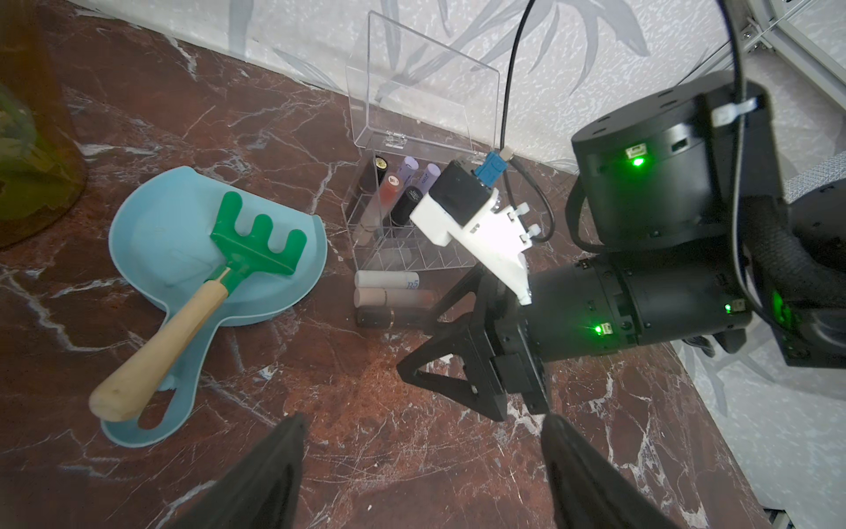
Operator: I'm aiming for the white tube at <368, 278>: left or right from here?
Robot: Left.
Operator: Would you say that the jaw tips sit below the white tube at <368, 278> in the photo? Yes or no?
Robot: Yes.
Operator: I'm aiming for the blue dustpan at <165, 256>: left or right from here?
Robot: Left.
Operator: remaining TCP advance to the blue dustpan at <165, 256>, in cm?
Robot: 14.6 centimeters.
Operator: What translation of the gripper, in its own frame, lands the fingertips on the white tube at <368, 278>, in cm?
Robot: Left: 5.3 centimeters; down: 5.9 centimeters; forward: 19.7 centimeters.
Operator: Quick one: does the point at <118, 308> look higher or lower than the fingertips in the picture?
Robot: Higher.
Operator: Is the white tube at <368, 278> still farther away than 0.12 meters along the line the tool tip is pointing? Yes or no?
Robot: Yes.
